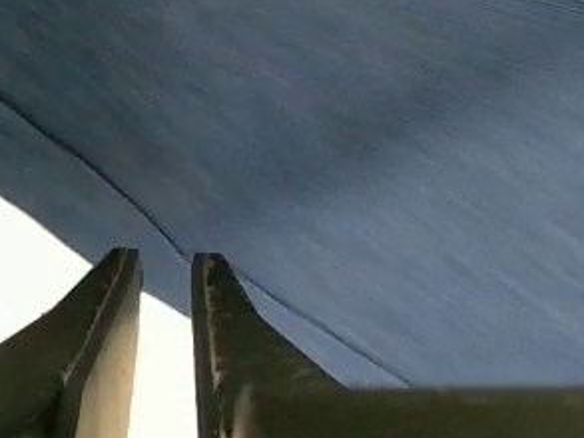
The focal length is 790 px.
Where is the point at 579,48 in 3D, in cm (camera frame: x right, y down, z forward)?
(5.4, -3.3, 15.6)

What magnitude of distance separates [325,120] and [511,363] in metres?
0.12

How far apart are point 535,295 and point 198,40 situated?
124mm

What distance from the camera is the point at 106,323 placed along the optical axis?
108 millimetres

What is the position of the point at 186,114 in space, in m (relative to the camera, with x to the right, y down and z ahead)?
(-0.022, -0.022, 0.160)

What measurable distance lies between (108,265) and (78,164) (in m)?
0.04

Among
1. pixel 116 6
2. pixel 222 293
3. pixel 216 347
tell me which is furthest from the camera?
pixel 116 6

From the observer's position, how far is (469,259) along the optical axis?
0.21 metres

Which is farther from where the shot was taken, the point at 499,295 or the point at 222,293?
the point at 499,295

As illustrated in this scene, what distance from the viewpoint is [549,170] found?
0.598 feet

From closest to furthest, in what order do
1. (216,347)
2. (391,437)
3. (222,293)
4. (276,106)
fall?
(391,437), (216,347), (222,293), (276,106)

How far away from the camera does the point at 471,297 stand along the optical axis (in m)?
0.22

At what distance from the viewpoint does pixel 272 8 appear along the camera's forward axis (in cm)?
14.2

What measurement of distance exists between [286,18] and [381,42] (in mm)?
19

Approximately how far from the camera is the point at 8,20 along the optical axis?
13.8 cm

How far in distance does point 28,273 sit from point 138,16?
0.284ft

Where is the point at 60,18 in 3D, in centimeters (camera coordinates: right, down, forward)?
(-4.3, -3.7, 13.9)

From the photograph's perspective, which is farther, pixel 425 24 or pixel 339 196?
pixel 339 196

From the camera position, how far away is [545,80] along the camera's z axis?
0.16 metres

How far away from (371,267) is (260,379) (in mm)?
121

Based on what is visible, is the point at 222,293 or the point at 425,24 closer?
the point at 222,293

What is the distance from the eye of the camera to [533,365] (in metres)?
0.25

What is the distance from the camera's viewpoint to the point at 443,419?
36 mm
